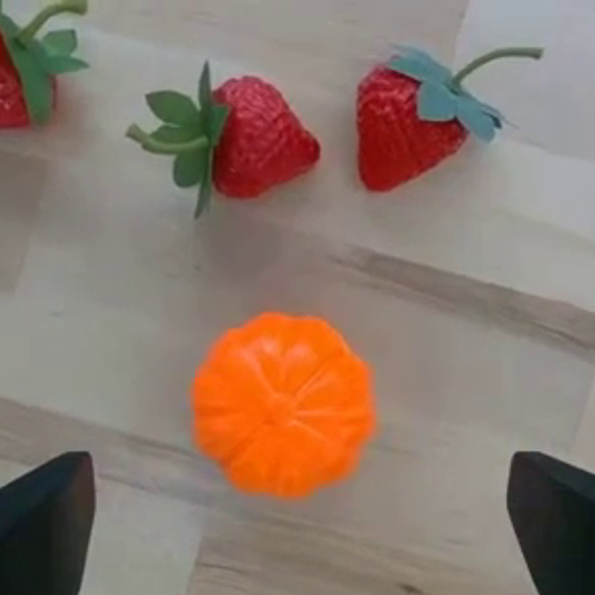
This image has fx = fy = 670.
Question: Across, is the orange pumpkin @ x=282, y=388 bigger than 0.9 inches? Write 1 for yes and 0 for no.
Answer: 1

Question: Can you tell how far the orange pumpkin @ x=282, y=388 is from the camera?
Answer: 6.8 inches

